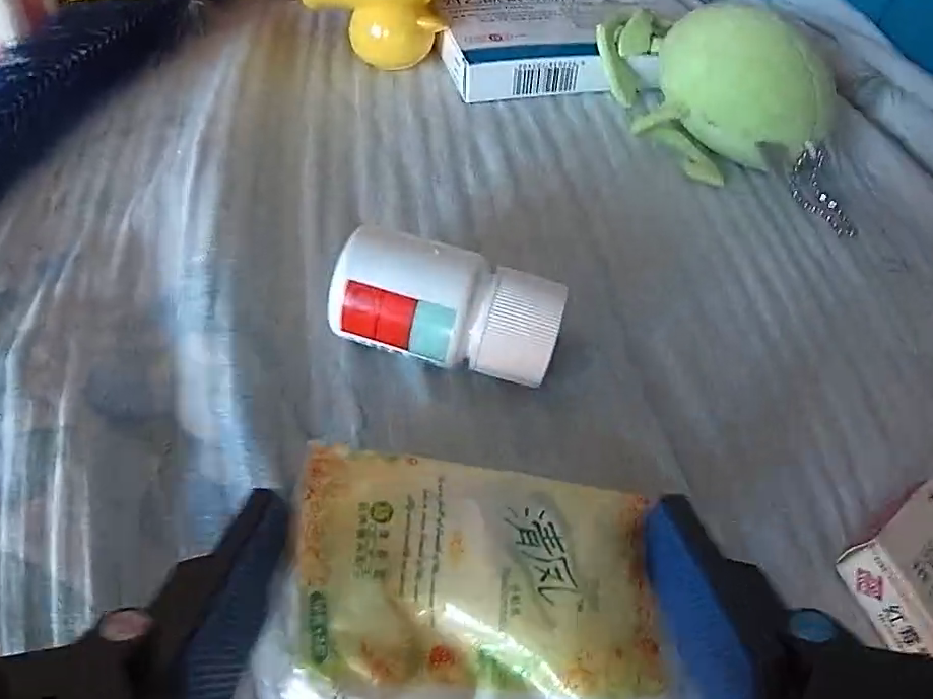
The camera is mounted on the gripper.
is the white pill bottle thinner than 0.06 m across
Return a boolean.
True
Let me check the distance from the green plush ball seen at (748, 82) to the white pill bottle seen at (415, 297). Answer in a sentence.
I'd say 0.136 m.
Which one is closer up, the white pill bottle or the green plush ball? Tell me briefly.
The white pill bottle.
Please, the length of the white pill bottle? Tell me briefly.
Roughly 0.050 m.
